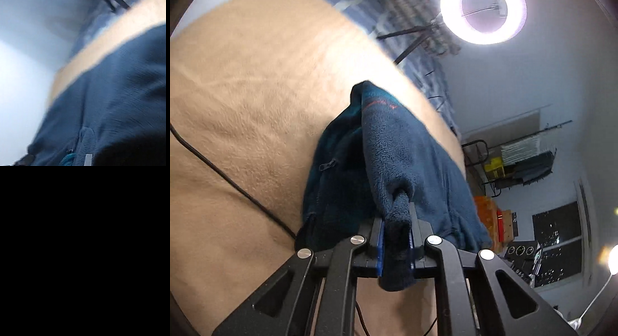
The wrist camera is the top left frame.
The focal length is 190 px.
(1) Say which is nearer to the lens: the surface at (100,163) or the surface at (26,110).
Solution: The surface at (100,163)
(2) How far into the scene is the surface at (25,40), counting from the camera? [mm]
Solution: 739 mm
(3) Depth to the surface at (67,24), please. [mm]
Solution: 895 mm
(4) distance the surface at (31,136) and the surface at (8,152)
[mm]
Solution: 100 mm
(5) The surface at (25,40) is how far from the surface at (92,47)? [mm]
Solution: 319 mm
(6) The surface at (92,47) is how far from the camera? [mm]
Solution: 565 mm
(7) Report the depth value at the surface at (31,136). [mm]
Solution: 623 mm
